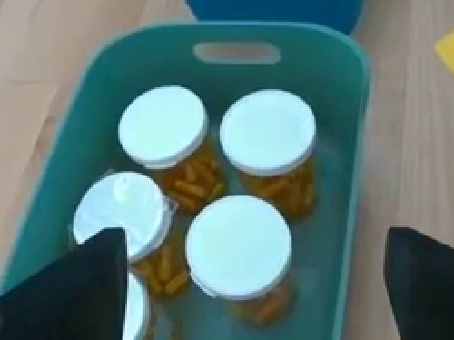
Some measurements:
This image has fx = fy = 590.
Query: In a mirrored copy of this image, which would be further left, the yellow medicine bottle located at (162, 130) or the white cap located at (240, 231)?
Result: The white cap.
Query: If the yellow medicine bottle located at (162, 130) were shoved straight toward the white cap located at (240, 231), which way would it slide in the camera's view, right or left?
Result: Right.
